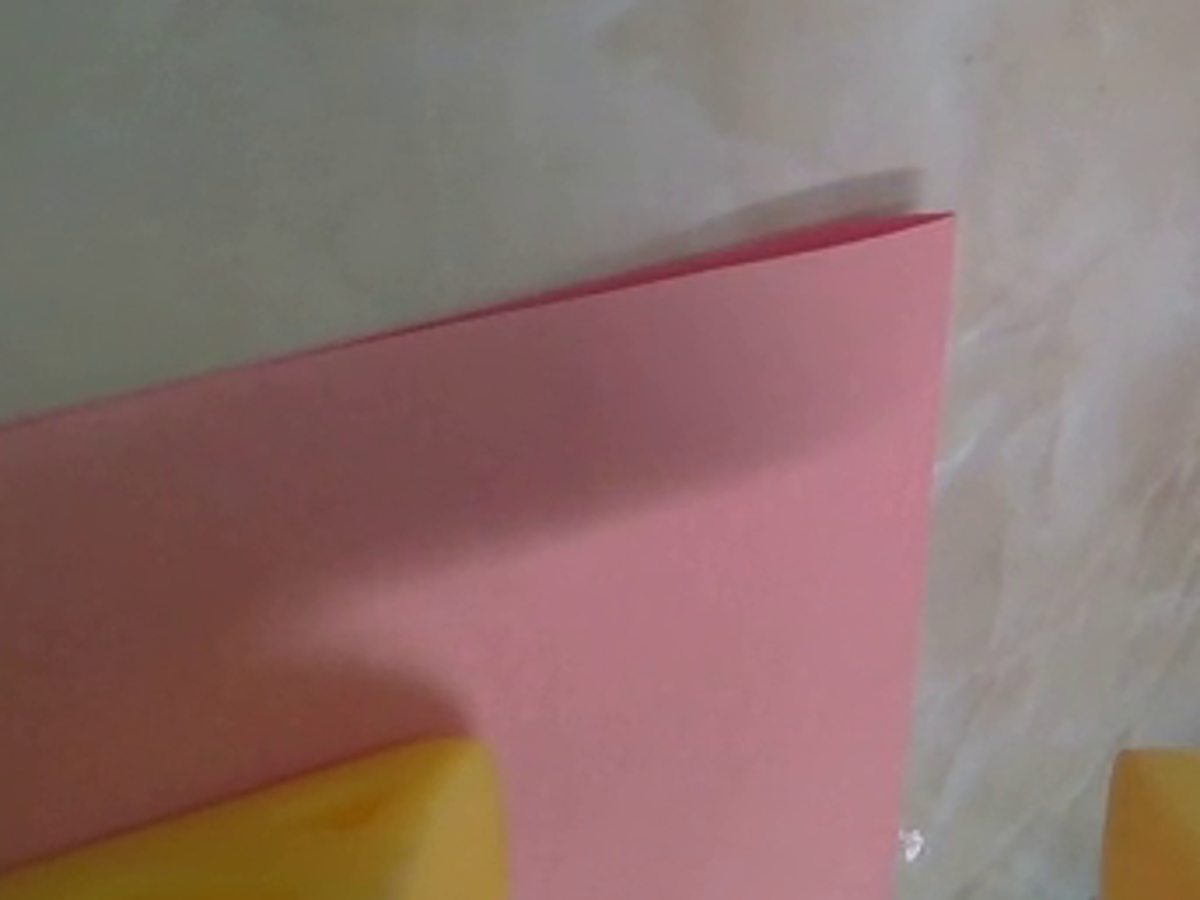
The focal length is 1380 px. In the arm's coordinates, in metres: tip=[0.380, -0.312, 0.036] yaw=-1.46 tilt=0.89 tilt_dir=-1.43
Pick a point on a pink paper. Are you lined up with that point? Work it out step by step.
Pink paper: pixel (600, 530)
Spot straight below the gripper: (610, 689)
Error right in the picture: about 0.001 m
Error up in the picture: about 0.014 m
Picture right, in the arm's axes = (cos(yaw), sin(yaw)) = (cos(-1.46), sin(-1.46)) = (0.111, -0.994)
Picture up, in the arm's axes = (-sin(yaw), cos(yaw)) = (0.994, 0.111)
Move = error right * picture right + error up * picture up = 0.001 * (0.111, -0.994) + 0.014 * (0.994, 0.111) = (0.014, 0.001) m
New position = tip + move = (0.380, -0.312) + (0.014, 0.001) = (0.394, -0.311) m
Distance to move = sqrt(0.014^2 + 0.001^2) = 0.014 m
Lined up (within 0.02 m)? 0.014 < 0.02, so yes
